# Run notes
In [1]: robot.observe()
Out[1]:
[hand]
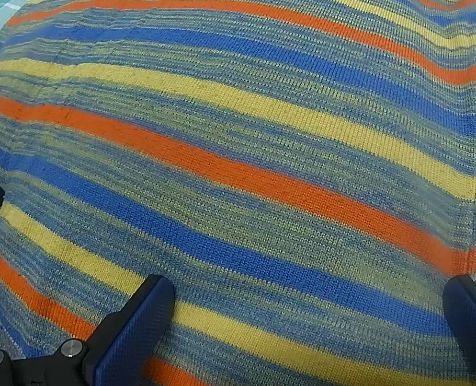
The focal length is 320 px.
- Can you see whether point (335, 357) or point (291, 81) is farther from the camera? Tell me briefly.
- Point (291, 81).
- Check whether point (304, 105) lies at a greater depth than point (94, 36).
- no
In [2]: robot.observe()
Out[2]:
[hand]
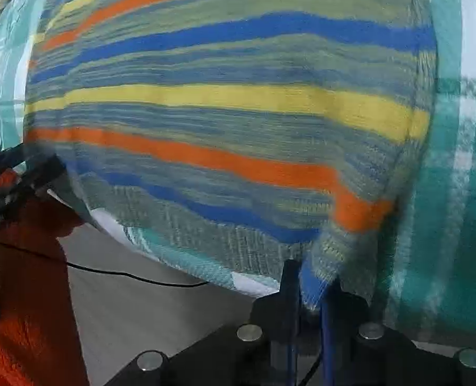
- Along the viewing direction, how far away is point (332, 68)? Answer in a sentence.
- I'd estimate 10.7 centimetres.
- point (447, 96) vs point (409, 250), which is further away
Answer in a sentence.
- Point (409, 250) is the farther one.
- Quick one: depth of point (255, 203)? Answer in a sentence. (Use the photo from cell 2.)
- The camera is 15.0 centimetres from point (255, 203).
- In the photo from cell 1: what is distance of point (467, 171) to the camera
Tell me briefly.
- 9.9 centimetres or so.
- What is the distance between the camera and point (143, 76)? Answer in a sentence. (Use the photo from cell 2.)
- I'd say 17.3 centimetres.
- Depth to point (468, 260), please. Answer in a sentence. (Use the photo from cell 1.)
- It's about 9.0 centimetres away.
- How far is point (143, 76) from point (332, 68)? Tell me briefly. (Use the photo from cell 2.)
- Around 11.4 centimetres.
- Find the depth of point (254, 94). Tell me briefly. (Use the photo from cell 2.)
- Somewhere near 13.0 centimetres.
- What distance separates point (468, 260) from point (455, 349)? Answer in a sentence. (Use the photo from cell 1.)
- They're about 3.2 centimetres apart.
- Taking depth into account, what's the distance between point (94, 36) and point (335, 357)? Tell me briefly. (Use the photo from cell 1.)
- Straight line: 19.9 centimetres.
